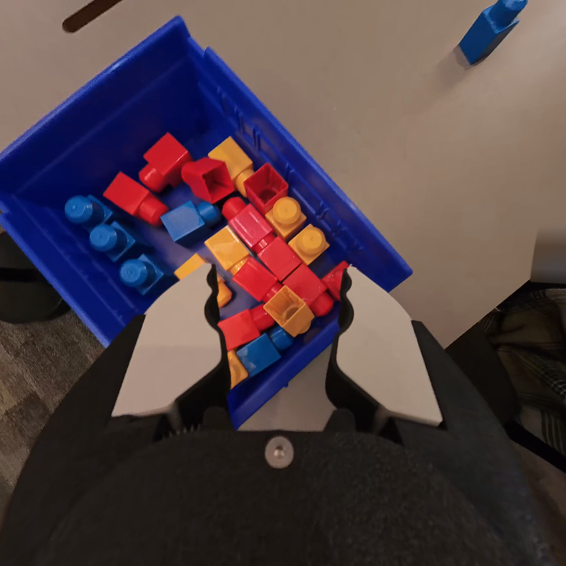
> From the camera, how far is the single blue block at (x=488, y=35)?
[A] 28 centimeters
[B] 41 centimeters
A
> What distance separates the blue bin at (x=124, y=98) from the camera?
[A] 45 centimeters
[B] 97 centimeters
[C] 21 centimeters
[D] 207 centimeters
C
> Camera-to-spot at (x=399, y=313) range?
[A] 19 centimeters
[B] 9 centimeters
B
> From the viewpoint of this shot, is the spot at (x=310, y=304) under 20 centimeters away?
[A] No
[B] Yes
A
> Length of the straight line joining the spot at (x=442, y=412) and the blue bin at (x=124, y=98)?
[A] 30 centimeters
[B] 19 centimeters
A
